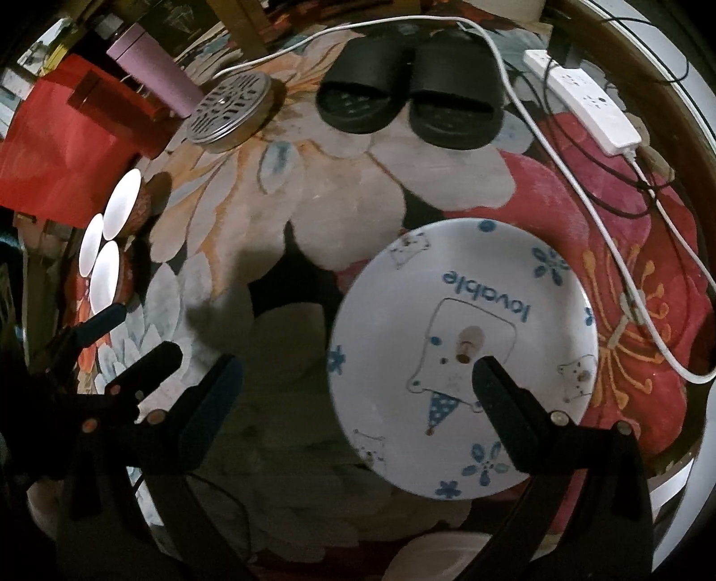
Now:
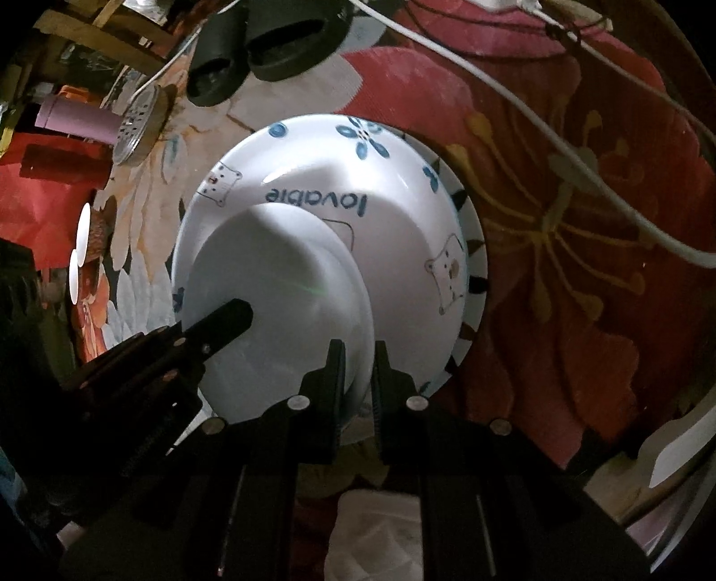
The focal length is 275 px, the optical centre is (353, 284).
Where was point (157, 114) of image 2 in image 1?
[262, 107]
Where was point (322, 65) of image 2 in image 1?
[480, 151]
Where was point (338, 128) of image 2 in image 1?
[534, 249]
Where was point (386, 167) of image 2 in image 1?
[553, 290]
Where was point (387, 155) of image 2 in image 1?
[560, 283]
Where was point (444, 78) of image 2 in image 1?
[572, 211]
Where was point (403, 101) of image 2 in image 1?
[545, 221]
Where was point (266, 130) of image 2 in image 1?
[477, 220]
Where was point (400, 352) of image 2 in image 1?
hidden
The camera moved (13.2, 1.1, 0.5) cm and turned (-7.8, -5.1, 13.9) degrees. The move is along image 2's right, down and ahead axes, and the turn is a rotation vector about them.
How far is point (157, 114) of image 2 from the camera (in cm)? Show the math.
In image 1: (262, 107)
Lens distortion: too large to triangulate
Estimated depth ≈ 25.4 cm
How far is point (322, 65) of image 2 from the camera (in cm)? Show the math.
In image 1: (480, 151)
Lens distortion: too large to triangulate
Estimated depth ≈ 19.1 cm
